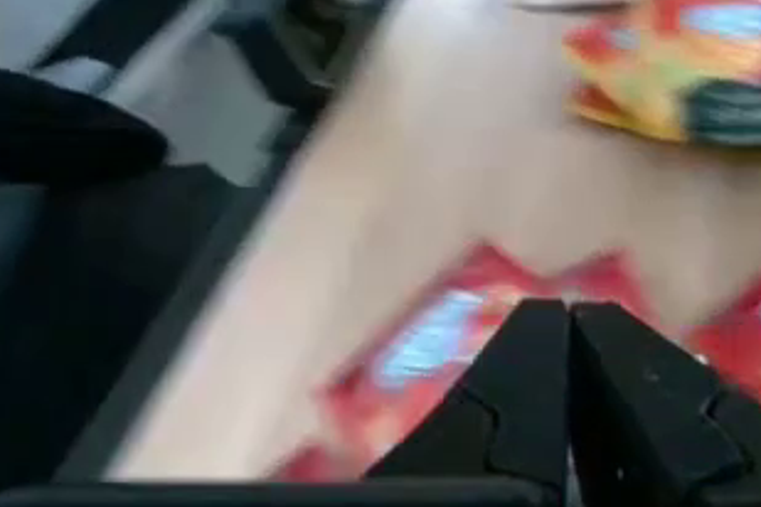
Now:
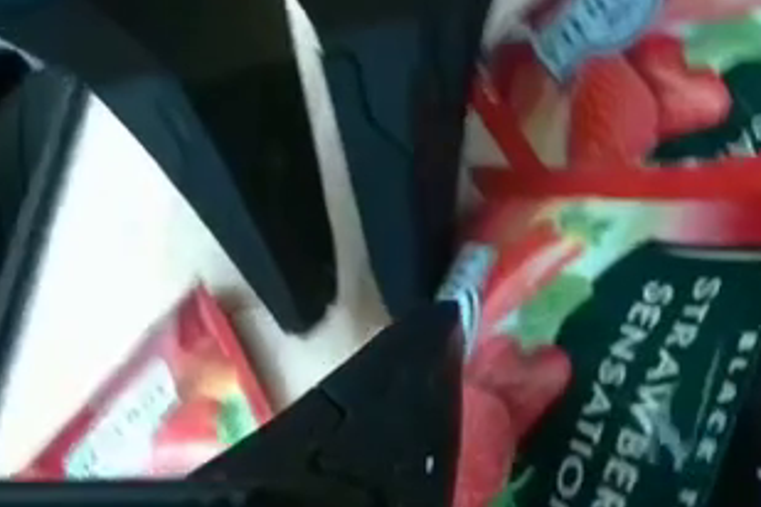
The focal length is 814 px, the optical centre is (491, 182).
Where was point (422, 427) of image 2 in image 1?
on the gripper
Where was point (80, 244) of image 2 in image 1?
[196, 375]
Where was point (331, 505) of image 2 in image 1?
on the gripper
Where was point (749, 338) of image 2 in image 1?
on the gripper
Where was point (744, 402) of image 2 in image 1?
on the gripper
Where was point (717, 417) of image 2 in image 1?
on the gripper
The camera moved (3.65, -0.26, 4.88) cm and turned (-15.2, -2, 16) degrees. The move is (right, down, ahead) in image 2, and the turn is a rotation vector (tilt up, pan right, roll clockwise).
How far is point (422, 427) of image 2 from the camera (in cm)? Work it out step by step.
In image 1: it moves with the camera, so can't triangulate
Estimated depth: about 7.5 cm
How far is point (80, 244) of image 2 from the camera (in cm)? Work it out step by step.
In image 1: (196, 375)
Lens distortion: small
With the camera's turn undone = (196, 375) rotated by (15.2, 2, -16) degrees = (270, 223)
Shift in x = 270 - 80 = 190 px
Pixels from centre = 270 - 491 = -221 px
Depth = (focal length * move right - pixels from centre * move ahead) / shift = (814 * 3.65 - (-221) * 4.88) / 190 = (2971.1 - (-1078.48)) / 190 = 4049.58 / 190 = 21.3 cm
